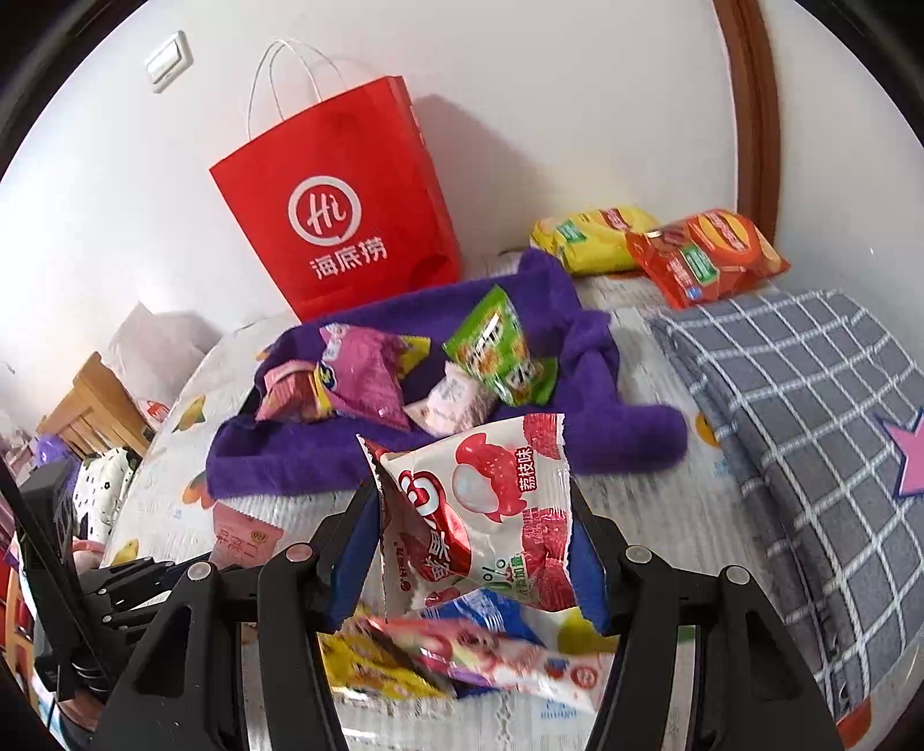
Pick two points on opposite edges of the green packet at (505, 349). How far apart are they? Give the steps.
Real span ≈ 8.5 cm
Edges: (467, 317), (554, 389)
Span in pixels = sqrt((554 - 467)^2 + (389 - 317)^2) = 113 px
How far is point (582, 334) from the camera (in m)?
0.25
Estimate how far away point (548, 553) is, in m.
0.09
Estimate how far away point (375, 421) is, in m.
0.29
